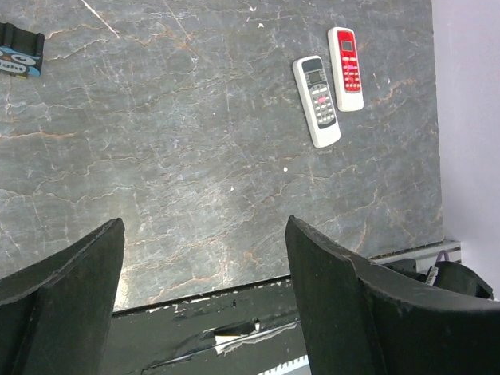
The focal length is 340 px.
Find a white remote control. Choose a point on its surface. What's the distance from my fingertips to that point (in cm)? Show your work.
Where the fingertips would meet: at (205, 229), depth ≈ 14.9 cm
White remote control: at (309, 69), depth ≈ 50.3 cm
Forward = object depth - fingertip depth = 50.3 - 14.9 = 35.4 cm
Right of the fingertips ≈ 14.8 cm
Down from the fingertips ≈ -18.7 cm
Total distance = sqrt(forward^2 + right^2 + down^2) = sqrt(35.4^2 + 14.8^2 + (-18.7)^2) = 42.7 cm
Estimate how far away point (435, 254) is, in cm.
70.8
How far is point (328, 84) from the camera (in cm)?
54.6
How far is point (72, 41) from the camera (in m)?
0.341
